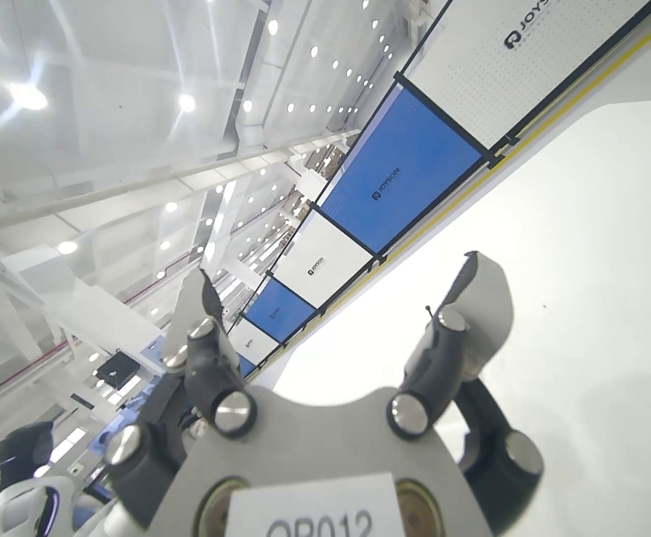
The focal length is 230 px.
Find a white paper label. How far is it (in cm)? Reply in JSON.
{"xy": [349, 506], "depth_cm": 4.4}
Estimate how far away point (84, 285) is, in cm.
432.9
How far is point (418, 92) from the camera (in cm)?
180.4
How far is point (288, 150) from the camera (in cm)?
685.0
